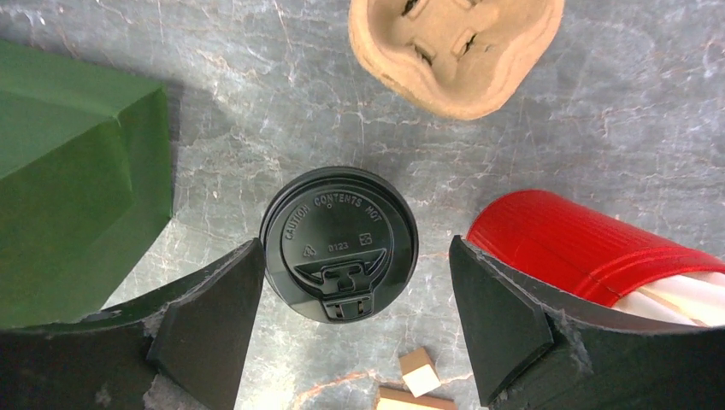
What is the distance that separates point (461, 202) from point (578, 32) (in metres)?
0.15

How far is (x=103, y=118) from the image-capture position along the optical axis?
0.18m

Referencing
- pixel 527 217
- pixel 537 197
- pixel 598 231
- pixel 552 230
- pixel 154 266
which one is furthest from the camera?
pixel 154 266

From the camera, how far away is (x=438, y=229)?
0.30 m

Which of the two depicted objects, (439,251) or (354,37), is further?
(439,251)

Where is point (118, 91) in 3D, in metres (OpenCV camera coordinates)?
(-0.138, -0.065, 0.209)

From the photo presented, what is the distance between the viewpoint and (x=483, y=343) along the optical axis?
110 mm

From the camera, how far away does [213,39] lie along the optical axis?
0.866ft

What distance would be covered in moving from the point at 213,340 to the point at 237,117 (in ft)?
0.70

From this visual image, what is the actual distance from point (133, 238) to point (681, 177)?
1.377 feet

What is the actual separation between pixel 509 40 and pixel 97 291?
0.876 ft

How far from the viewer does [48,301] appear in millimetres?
157

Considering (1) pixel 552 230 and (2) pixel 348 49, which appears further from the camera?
(2) pixel 348 49

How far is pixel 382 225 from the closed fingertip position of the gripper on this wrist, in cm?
4.9

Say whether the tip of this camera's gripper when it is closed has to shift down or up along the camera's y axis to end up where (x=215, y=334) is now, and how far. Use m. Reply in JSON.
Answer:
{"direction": "down", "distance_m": 0.018}

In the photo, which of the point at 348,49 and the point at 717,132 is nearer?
the point at 348,49

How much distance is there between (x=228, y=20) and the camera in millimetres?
261

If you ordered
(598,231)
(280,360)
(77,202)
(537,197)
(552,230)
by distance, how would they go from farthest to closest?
1. (280,360)
2. (537,197)
3. (552,230)
4. (598,231)
5. (77,202)

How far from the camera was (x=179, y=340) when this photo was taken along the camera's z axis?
79mm

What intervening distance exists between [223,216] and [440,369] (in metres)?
0.24

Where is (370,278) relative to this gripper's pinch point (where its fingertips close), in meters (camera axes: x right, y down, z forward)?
(0.007, 0.023, 0.053)

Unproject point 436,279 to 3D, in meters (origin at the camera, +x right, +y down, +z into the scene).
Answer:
(0.065, 0.063, 0.316)

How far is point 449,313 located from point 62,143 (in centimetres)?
29.1

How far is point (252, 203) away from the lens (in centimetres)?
29.4

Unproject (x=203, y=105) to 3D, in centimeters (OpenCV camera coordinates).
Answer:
(-11.8, -7.5, 27.4)

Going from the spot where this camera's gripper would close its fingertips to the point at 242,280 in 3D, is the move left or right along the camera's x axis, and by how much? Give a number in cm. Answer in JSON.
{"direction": "left", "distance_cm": 3.7}

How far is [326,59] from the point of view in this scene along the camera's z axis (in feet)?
0.89
